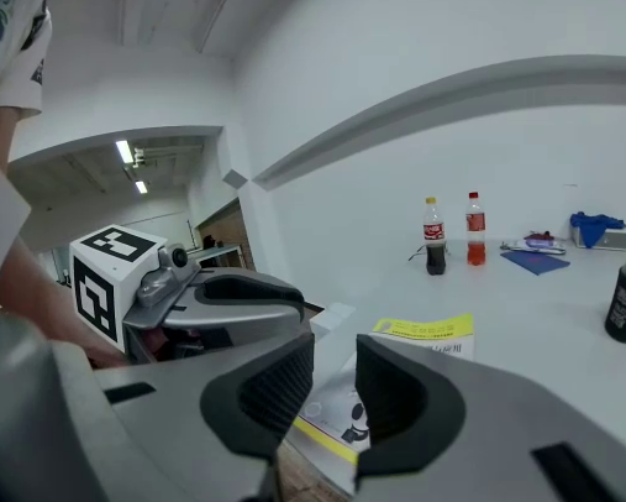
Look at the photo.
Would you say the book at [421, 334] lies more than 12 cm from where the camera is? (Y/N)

Y

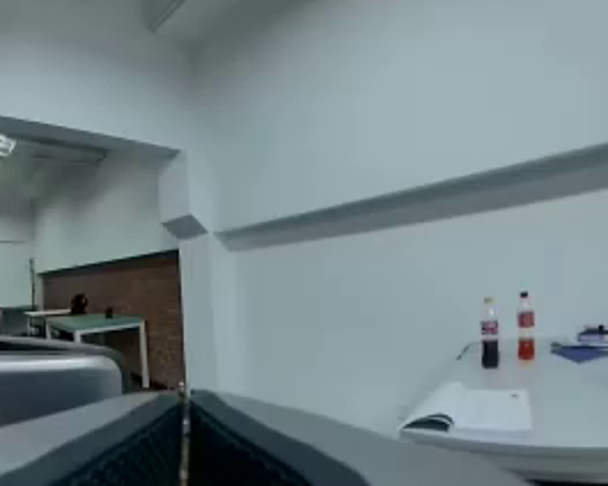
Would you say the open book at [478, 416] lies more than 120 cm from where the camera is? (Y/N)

N

